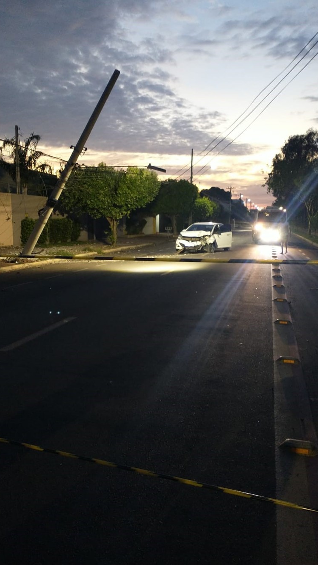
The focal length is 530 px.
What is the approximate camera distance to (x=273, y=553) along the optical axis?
3.07 metres

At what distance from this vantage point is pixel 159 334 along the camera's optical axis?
8.68 meters

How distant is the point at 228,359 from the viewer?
724 centimetres

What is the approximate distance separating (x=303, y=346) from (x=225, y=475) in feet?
14.4

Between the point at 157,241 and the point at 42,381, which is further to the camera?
the point at 157,241

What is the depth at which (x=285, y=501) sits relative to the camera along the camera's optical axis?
3617 mm

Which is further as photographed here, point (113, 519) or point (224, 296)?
point (224, 296)

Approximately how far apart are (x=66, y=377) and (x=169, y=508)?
3127 millimetres

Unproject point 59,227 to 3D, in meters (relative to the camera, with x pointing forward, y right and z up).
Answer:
(34.16, -6.43, 3.56)

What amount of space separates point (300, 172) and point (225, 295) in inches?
1871

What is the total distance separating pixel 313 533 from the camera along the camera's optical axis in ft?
10.8

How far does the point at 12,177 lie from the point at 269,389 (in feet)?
100

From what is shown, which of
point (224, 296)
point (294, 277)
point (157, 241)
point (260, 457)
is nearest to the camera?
point (260, 457)

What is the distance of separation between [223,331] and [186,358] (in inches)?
75.4

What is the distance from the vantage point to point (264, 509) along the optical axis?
3.52 metres

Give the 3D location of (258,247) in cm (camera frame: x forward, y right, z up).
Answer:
(3654, 685, 243)

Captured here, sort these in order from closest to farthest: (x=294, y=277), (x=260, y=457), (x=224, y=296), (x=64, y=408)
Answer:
(x=260, y=457), (x=64, y=408), (x=224, y=296), (x=294, y=277)

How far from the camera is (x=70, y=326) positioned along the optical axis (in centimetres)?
926

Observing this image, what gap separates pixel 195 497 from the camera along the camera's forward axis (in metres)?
3.66

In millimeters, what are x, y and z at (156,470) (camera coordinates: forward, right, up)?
(4053, -16, -1436)

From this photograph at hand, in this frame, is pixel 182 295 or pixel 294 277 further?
pixel 294 277

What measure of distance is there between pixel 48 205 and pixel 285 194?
191ft

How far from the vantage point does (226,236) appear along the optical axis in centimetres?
3016
